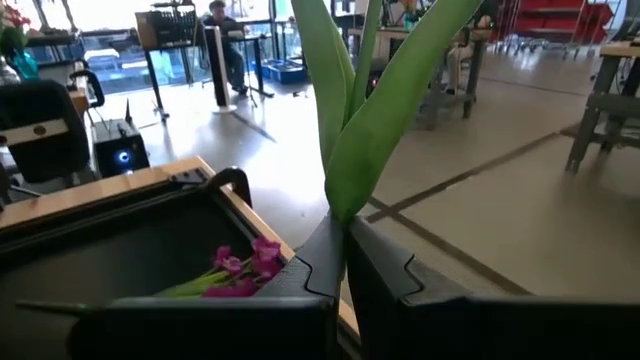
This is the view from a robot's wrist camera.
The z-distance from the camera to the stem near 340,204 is 10.4 cm.
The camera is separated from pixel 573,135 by 274.2 cm.
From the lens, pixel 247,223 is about 43.7 cm away.
